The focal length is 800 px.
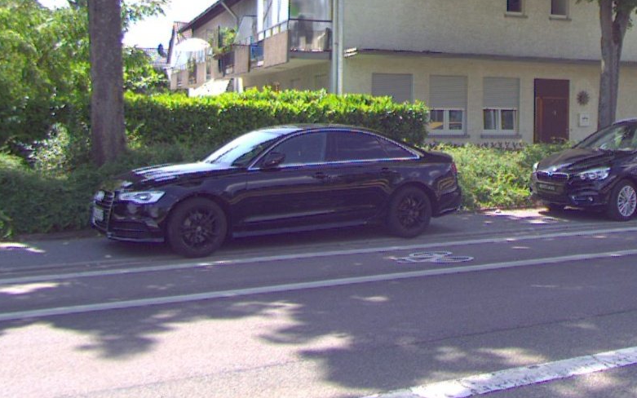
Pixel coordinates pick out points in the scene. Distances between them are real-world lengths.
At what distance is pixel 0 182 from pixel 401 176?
534cm

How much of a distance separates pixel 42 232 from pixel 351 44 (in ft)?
40.0

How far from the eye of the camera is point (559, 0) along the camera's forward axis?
24.6 meters

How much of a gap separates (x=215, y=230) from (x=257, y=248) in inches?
20.7

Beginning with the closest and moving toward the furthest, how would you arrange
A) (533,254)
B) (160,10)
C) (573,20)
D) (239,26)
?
(533,254)
(160,10)
(573,20)
(239,26)

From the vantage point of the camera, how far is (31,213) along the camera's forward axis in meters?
10.9

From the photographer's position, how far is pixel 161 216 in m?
9.31

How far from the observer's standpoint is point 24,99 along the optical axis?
14.9m

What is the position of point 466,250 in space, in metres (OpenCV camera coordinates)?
(1.67, 0.56, 9.01)

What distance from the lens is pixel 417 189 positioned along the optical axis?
10.8 meters

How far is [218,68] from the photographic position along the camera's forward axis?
32.7 meters

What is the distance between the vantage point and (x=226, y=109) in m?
16.5

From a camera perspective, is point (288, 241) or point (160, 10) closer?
point (288, 241)

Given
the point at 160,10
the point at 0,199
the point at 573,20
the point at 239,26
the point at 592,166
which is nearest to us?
the point at 0,199

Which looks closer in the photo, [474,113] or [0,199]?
[0,199]

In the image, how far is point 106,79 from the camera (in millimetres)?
12094

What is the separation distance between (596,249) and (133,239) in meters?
5.43

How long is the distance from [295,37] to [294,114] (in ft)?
27.5

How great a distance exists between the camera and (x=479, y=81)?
2385 cm

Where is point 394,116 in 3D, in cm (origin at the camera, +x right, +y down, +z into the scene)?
(173, -180, 1802)

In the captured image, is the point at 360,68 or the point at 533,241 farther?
the point at 360,68

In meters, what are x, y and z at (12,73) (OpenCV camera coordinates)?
(-5.99, -2.40, 16.36)

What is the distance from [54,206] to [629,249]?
7.29 m
